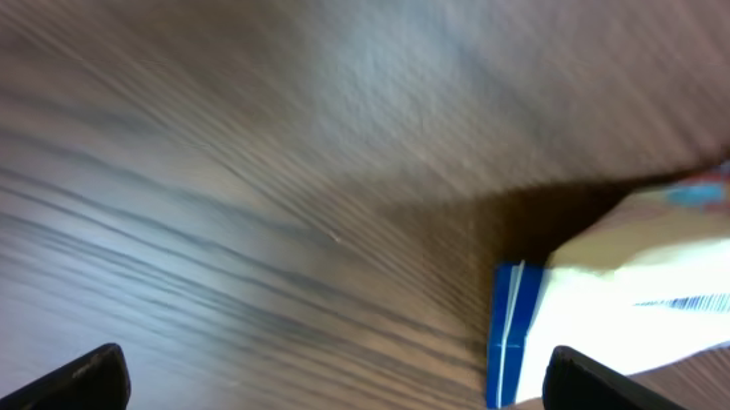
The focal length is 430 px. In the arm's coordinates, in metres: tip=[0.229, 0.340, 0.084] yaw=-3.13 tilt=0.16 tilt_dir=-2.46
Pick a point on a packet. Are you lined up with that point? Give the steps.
Packet: at (610, 290)
Where the gripper would land: (306, 223)
Offset right in the image: about 0.114 m
Offset up in the image: about -0.017 m
Image right, in the arm's axes = (cos(yaw), sin(yaw)) = (cos(-3.13), sin(-3.13)) = (-1.000, -0.012)
Image up, in the arm's axes = (-sin(yaw), cos(yaw)) = (0.012, -1.000)
Move = offset right * image right + offset up * image up = 0.114 * (-1.000, -0.012) + (-0.017) * (0.012, -1.000) = (-0.114, 0.016) m
Goal = tip + move = (0.229, 0.340) + (-0.114, 0.016) = (0.115, 0.356) m
Length of the move = sqrt((-0.114)^2 + 0.016^2) = 0.115 m
Lined up (within 0.02 m)? 0.115 >= 0.02, so no
